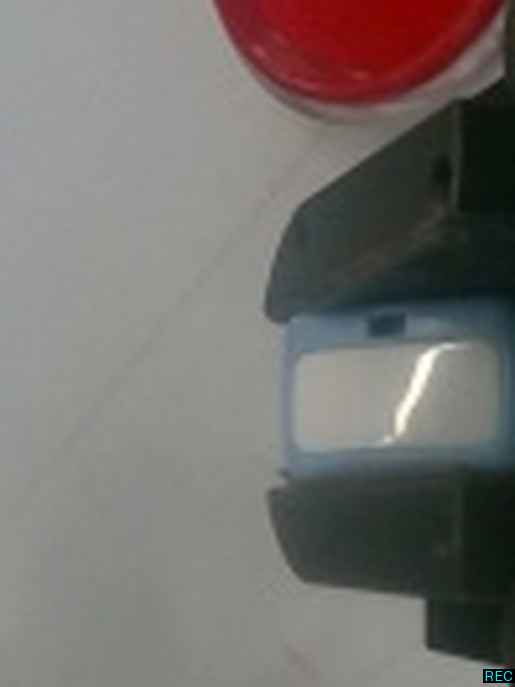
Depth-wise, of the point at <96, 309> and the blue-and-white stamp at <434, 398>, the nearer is the blue-and-white stamp at <434, 398>.
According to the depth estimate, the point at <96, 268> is 28.0 cm from the camera.
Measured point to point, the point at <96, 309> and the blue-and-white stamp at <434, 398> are 20.2 cm apart.
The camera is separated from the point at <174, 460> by 26.4 cm.
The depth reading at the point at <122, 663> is 28.6 cm.
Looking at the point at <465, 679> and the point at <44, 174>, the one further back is the point at <44, 174>.
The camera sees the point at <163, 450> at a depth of 26.7 cm.
